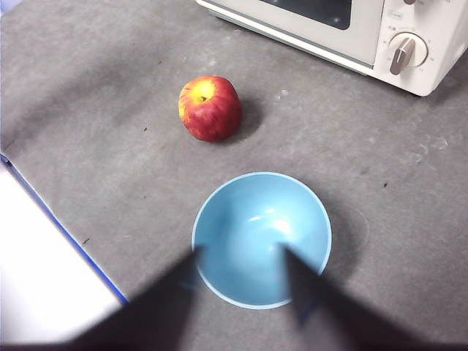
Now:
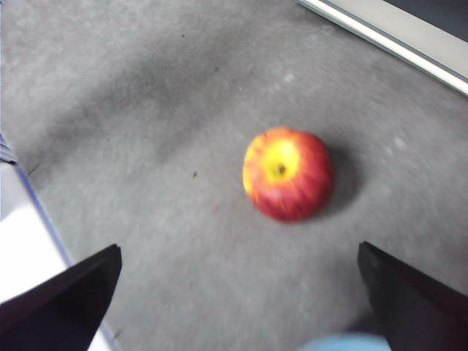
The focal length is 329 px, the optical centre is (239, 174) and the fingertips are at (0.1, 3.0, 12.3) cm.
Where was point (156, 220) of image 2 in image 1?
[116, 162]
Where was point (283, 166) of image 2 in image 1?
[204, 97]
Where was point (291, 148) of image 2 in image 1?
[209, 84]
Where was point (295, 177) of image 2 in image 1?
[211, 98]
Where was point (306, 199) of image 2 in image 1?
[220, 111]
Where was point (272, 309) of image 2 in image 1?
[205, 200]
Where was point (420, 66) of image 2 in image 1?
[295, 44]
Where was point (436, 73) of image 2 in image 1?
[304, 47]
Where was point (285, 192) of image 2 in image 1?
[206, 108]
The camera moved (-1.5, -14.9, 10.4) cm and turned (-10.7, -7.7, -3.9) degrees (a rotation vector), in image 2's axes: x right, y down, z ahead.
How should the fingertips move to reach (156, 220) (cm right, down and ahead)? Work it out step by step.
In image 1: (116, 162)
Lens distortion: small
With the camera's turn undone = (116, 162) rotated by (10.7, 7.7, 3.9) degrees = (165, 94)
Shift in y = 94 - 220 = -126 px
Pixels from centre = 94 - 174 = -80 px
Depth = (focal length * move down - pixels from centre * move ahead) / shift = (329 * (-14.9) - (-80) * 10.4) / (-126) = (-4902.1 - (-832)) / (-126) = -4070.1 / (-126) = 32.3 cm
Right of the camera = (x - centre x) * depth / focal length = (156 - 239) * 32.3 / 329 = -8.1 cm
Down from the camera = (y - centre y) * depth / focal length = (220 - 174) * 32.3 / 329 = 4.5 cm
Offset = (right, down, depth) - fingertips = (-8.1, 4.5, 32.3) - (0.1, 3.0, 12.3) = (-8.2, 1.5, 20.0) cm
Is that point where the fingertips would close? no
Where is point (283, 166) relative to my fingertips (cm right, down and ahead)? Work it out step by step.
In image 1: (204, 97)
Lens distortion: small
With the camera's turn undone = (204, 97) rotated by (10.7, 7.7, 3.9) degrees = (255, 28)
Shift in y = 28 - 166 = -138 px
Pixels from centre = 28 - 174 = -146 px
Depth = (focal length * move down - pixels from centre * move ahead) / shift = (329 * (-14.9) - (-146) * 10.4) / (-138) = (-4902.1 - (-1518.4)) / (-138) = -3383.7 / (-138) = 24.5 cm
Right of the camera = (x - centre x) * depth / focal length = (283 - 239) * 24.5 / 329 = 3.3 cm
Down from the camera = (y - centre y) * depth / focal length = (166 - 174) * 24.5 / 329 = -0.6 cm
Offset = (right, down, depth) - fingertips = (3.3, -0.6, 24.5) - (0.1, 3.0, 12.3) = (3.2, -3.6, 12.2) cm
Is that point where the fingertips would close? no
